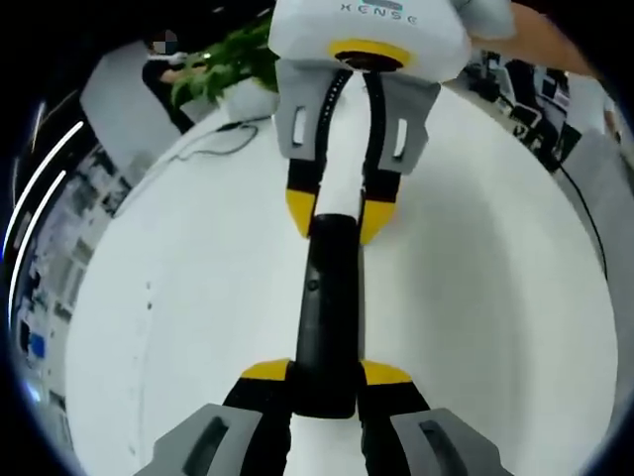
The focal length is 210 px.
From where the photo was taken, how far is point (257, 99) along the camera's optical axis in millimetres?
410

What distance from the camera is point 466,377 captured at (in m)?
0.105

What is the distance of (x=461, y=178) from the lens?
8.09 inches

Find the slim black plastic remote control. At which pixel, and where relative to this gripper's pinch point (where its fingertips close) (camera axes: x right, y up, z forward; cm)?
(327, 307), offset (0.2, 1.9, 0.2)

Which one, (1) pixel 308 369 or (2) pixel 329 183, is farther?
(2) pixel 329 183

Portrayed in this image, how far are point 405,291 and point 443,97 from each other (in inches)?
23.26

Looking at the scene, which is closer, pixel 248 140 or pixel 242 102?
pixel 248 140

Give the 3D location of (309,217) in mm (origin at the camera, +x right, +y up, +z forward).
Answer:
(-13, 27, 148)

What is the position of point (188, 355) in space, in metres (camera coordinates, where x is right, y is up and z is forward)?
(-0.131, -0.094, 0.150)

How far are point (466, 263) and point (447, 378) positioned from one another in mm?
95

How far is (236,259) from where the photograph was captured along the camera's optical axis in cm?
20.1

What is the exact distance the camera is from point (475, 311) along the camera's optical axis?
128 mm

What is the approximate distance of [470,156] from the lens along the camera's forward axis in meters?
0.228

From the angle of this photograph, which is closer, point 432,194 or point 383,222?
point 383,222

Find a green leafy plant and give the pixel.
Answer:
(223, 64)

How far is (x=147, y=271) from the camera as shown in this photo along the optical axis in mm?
228

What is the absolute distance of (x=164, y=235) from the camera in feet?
0.859

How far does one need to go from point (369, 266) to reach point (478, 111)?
53.8 cm

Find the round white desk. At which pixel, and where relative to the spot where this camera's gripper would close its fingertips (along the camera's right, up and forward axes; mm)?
(178, 327), offset (-151, -23, 44)

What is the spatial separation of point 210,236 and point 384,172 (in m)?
0.212
